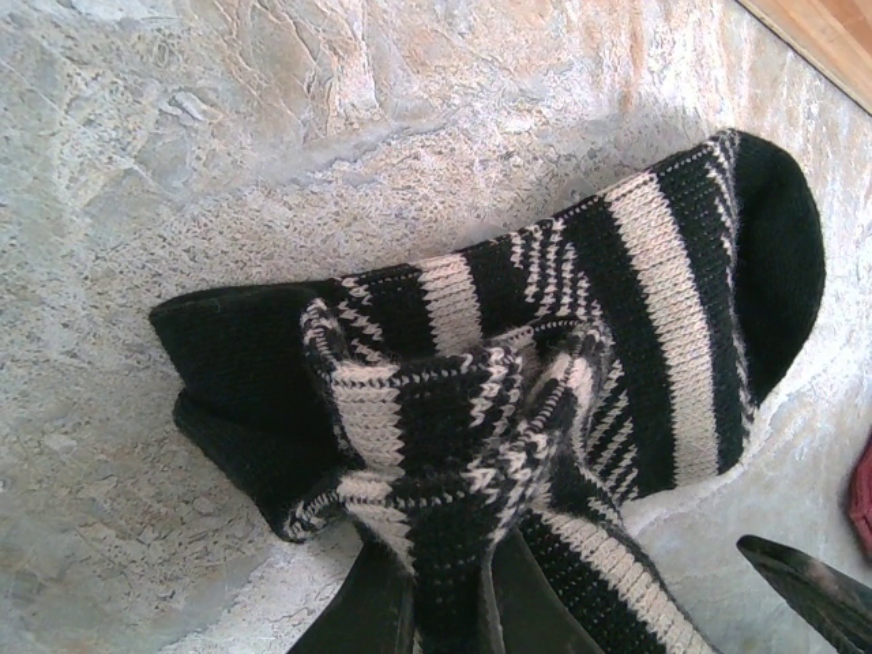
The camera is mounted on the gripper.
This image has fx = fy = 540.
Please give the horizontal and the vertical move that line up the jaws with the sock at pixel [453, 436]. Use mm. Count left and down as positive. [-1, -27]
